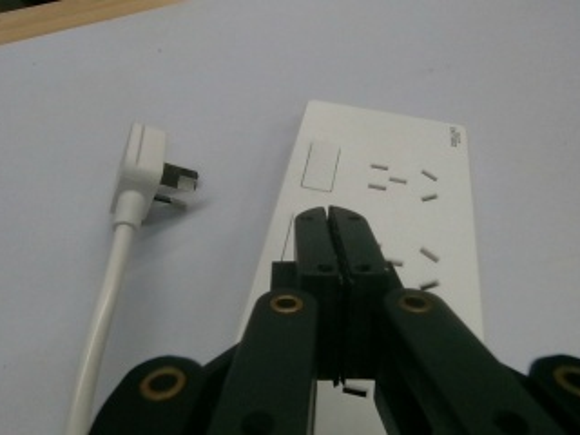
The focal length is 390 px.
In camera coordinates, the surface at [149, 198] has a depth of 172 mm.
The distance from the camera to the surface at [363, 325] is 79 mm.
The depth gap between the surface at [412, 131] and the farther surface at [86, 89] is 46 mm.
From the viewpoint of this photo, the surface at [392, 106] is 252 mm away.
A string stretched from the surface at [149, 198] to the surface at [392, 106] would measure 163 mm.
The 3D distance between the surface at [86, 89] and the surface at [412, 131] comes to 200 mm.
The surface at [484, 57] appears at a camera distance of 290 mm.
